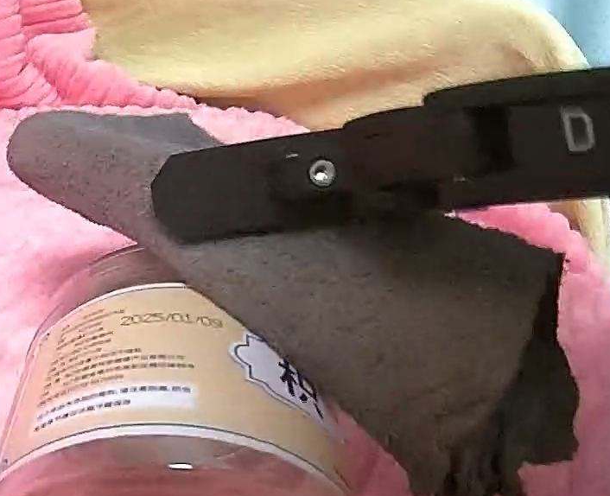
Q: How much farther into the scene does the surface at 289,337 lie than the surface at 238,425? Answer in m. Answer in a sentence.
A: Seen from the camera, the surface at 289,337 lies further off than the surface at 238,425 by about 0.029 m.
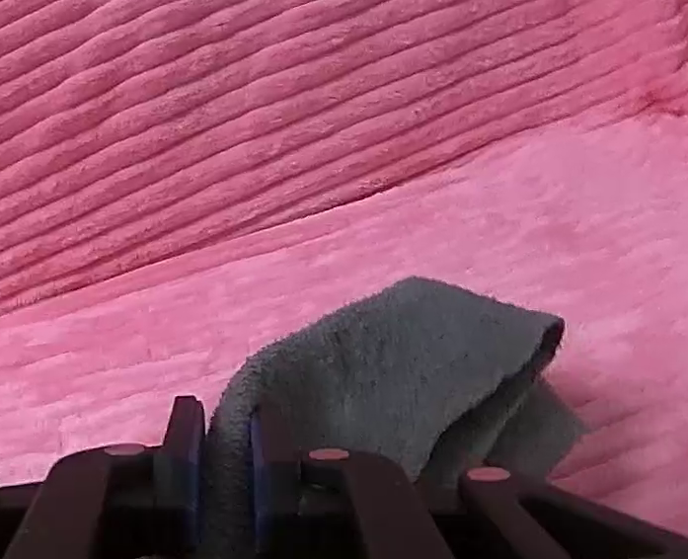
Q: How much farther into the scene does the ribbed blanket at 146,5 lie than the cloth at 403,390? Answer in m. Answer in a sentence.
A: Seen from the camera, the ribbed blanket at 146,5 lies further off than the cloth at 403,390 by about 0.288 m.
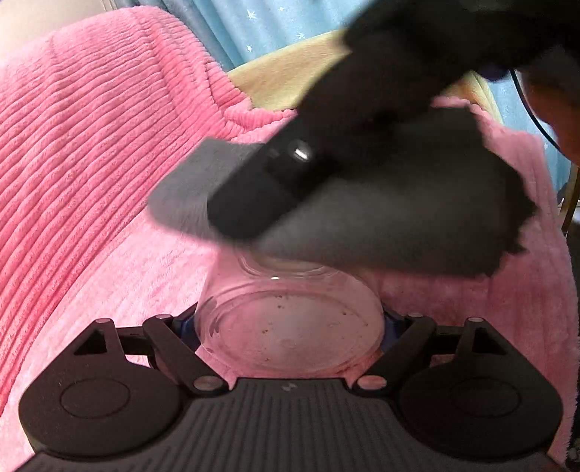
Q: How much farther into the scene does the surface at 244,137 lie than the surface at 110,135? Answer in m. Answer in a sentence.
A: Seen from the camera, the surface at 244,137 lies further off than the surface at 110,135 by about 0.151 m.
